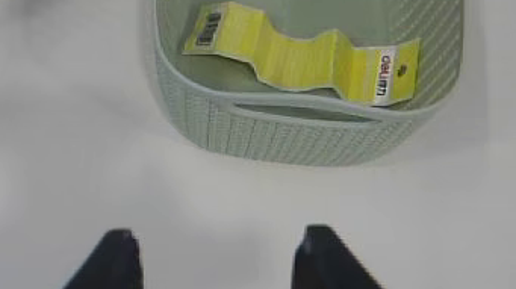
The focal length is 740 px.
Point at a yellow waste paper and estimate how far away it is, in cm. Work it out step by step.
Position in the image: (371, 76)
Edges: (193, 32), (415, 78)
Apparent size = √((415 - 193)² + (78 - 32)²) = 227 px
Actual size ≈ 13.0 cm
Distance = focal length × actual size / apparent size = 740 × 13.0 / 227 = 42.4 cm
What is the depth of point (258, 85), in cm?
43.6
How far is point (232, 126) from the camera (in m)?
0.362
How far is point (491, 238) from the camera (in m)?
0.403
